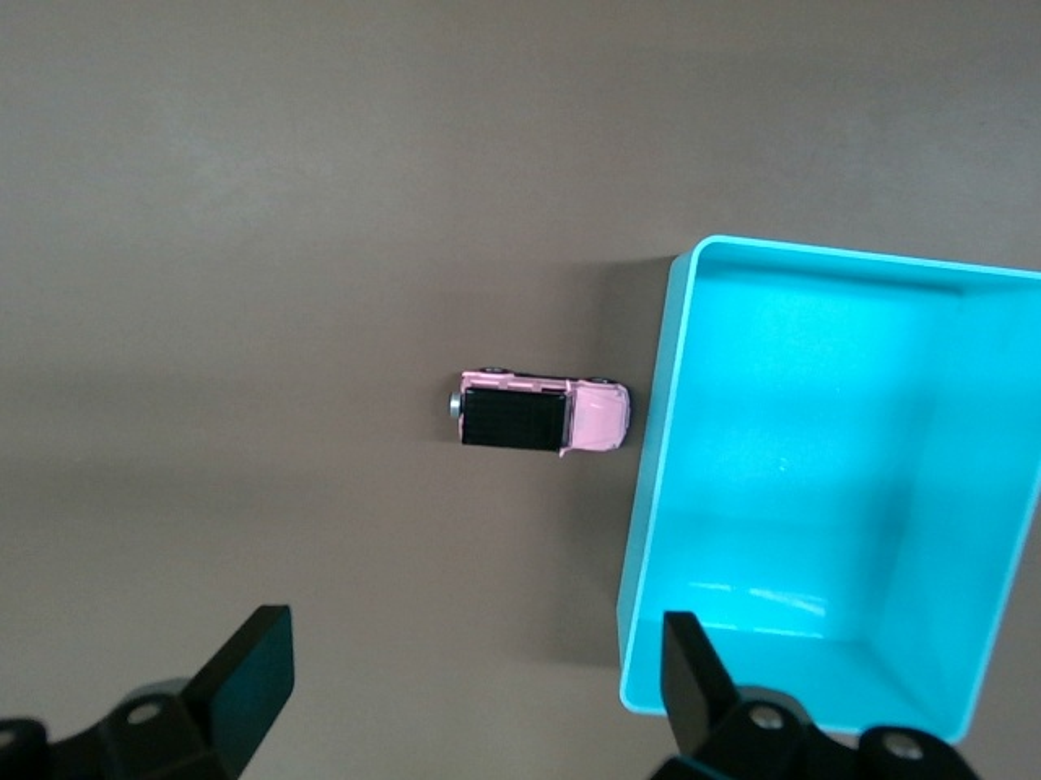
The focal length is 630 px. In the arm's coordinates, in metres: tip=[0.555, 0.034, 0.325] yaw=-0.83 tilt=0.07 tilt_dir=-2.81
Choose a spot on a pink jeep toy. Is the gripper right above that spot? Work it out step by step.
Pink jeep toy: at (505, 407)
Going straight down, the gripper lands at: (516, 402)
Error right in the image ≈ -0.008 m
Error up in the image ≈ -0.003 m
Image right, in the arm's axes = (cos(yaw), sin(yaw)) = (cos(-0.83), sin(-0.83)) = (0.675, -0.738)
Image up, in the arm's axes = (-sin(yaw), cos(yaw)) = (0.738, 0.675)
Move = error right × image right + error up × image up = -0.008 × (0.675, -0.738) + (-0.003) × (0.738, 0.675) = (-0.008, 0.004) m
New position = tip + move = (0.555, 0.034) + (-0.008, 0.004) = (0.547, 0.038) m
Length of the move = √((-0.008)² + 0.004²) = 0.009 m
Lined up (within 0.02 m)? 0.009 < 0.02, so yes
